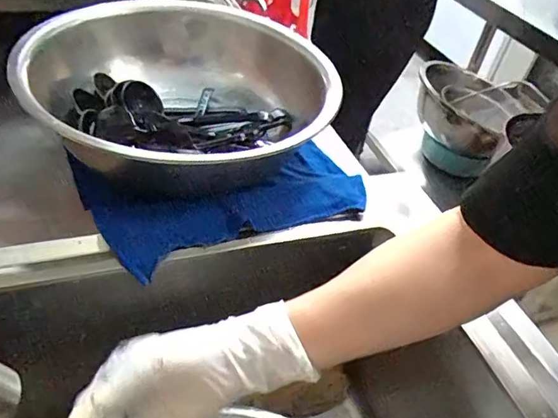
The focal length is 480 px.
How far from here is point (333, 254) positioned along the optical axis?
52.6cm

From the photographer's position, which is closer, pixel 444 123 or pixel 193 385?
pixel 193 385

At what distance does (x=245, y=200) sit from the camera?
0.51 meters

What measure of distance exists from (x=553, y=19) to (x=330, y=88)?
2052 mm

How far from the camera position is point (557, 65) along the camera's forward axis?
2213 mm

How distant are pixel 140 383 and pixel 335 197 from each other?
0.28 meters

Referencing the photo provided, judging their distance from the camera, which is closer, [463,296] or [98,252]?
[463,296]

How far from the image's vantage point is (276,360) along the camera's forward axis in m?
0.37

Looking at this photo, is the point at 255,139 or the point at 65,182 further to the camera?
the point at 65,182

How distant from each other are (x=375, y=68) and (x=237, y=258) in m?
0.75

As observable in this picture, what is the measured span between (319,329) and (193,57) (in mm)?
431

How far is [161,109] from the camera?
62.2 cm

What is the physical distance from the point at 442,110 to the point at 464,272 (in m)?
1.45

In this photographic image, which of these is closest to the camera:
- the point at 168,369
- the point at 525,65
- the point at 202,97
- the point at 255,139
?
the point at 168,369

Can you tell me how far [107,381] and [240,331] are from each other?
10.8cm

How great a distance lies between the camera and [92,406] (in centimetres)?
34.9

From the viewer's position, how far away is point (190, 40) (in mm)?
620

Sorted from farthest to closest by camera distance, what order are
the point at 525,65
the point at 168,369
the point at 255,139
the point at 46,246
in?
the point at 525,65 > the point at 255,139 > the point at 46,246 > the point at 168,369

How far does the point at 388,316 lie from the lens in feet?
1.25

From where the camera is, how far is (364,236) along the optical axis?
52.4 centimetres

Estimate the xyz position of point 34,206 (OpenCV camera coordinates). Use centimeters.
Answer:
(-36.1, -0.4, 70.4)

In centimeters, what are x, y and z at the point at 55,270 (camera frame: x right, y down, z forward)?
(-19.8, 5.4, 42.3)

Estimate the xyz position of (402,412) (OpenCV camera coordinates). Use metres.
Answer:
(0.153, 0.252, 0.596)
